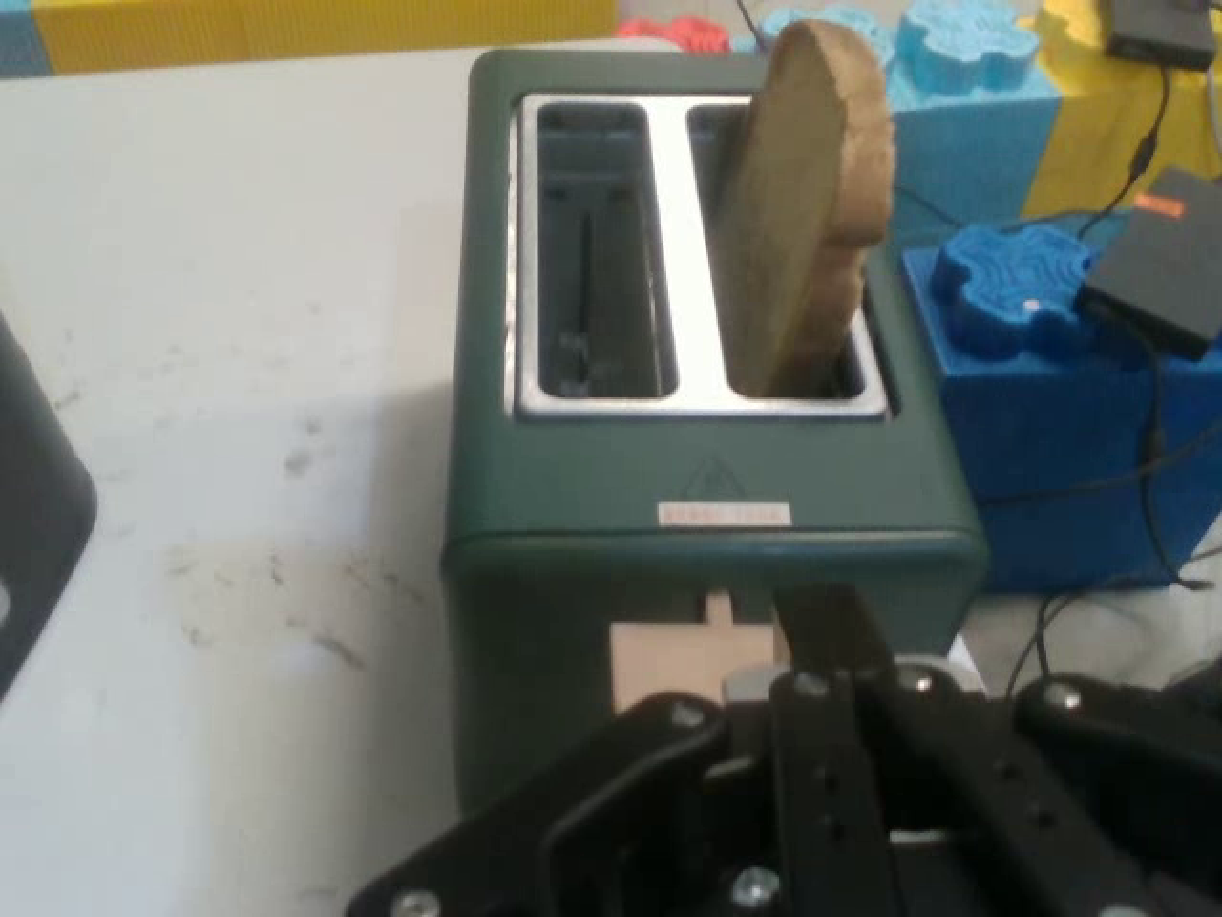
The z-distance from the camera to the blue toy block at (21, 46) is 34 in.
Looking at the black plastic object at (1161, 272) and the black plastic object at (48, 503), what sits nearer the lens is the black plastic object at (48, 503).
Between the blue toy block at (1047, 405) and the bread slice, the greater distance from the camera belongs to the blue toy block.
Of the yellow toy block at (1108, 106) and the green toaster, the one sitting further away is the yellow toy block.
